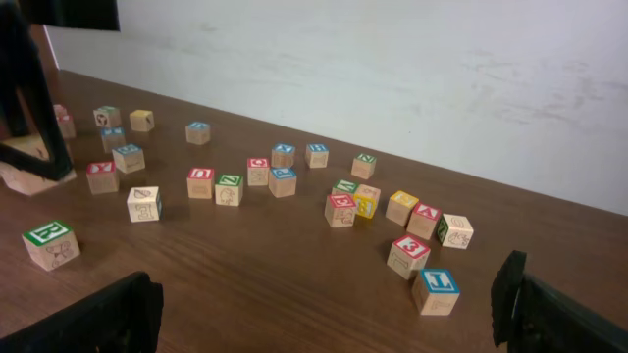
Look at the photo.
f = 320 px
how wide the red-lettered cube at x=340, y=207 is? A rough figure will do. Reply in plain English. The width across the red-lettered cube at x=340, y=207 works out to 4 cm.
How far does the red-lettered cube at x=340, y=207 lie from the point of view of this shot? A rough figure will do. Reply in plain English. From where the picture was taken, the red-lettered cube at x=340, y=207 is about 39 cm away.
